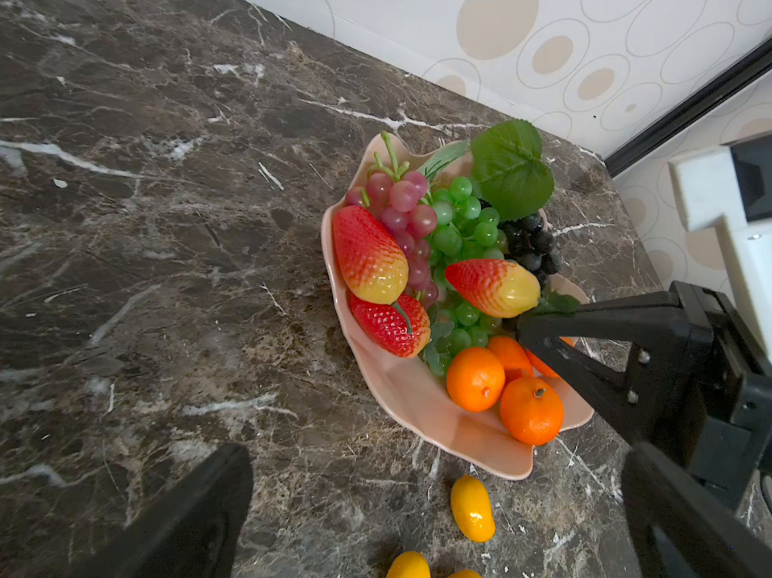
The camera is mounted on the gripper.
Q: i need to know: does the top strawberry at [490, 287] go farther from the camera or closer to the camera when it's moved to the broad leaf at [512, 167]? Return JSON.
A: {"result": "farther"}
Q: In the wrist camera's frame, what's the left/right, up/down and forward/back translation from the top strawberry at [490, 287] to the bowl held red grapes at [401, 204]? In mm, please. Positive means right and down and forward. Return JSON.
A: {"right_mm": -51, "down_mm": -45, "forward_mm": 17}
Q: Would the broad leaf at [512, 167] need to be nudged right or left to be horizontally centred in the image? Return JSON.
A: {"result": "left"}
